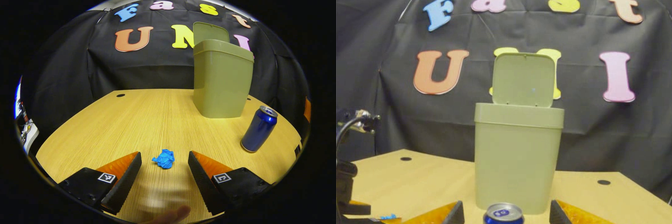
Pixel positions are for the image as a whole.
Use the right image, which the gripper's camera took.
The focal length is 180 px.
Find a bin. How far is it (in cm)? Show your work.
Pixel: (517, 165)
Edge pixels: (474, 126), (561, 135)
Span in pixels = √((561 - 474)² + (135 - 126)²) = 87 px
Actual span ≈ 18.6 cm
Distance = focal length × actual span / span in pixels = 180 × 18.6 / 87 = 38.5 cm
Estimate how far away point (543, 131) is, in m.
0.370
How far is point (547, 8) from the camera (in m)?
0.837
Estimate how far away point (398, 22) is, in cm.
88.6
